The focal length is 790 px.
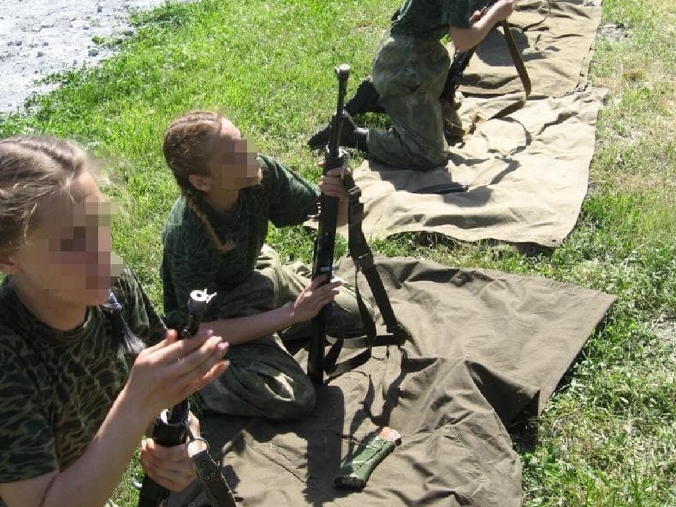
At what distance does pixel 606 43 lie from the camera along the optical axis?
8.40 meters

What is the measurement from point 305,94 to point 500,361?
4.09 m

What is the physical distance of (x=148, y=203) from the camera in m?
5.82

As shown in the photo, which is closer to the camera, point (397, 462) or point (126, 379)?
point (126, 379)

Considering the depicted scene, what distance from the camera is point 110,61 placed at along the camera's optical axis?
8350 mm

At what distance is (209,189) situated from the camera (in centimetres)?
357

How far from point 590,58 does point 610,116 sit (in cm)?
137

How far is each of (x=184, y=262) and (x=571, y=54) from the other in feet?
18.8

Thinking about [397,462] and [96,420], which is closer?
[96,420]

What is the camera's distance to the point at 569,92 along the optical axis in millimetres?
7371

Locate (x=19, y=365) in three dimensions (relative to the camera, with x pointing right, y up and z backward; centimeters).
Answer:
(-87, -31, -216)

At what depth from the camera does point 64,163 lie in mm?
2216

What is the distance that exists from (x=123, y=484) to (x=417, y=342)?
1678mm

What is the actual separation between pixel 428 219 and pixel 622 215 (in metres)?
1.29

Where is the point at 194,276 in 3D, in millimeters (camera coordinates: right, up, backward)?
(-663, -104, -3646)

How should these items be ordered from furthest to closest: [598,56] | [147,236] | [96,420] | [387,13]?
[387,13] → [598,56] → [147,236] → [96,420]

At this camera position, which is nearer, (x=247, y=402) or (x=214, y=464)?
(x=214, y=464)

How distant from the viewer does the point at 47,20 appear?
980cm

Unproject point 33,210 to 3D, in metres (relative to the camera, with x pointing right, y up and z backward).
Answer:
(-0.82, 0.12, -2.11)

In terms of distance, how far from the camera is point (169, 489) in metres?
2.43

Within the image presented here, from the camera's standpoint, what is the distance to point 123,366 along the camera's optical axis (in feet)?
8.72

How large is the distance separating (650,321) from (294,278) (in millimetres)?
1973

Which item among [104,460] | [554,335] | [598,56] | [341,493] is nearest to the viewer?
[104,460]
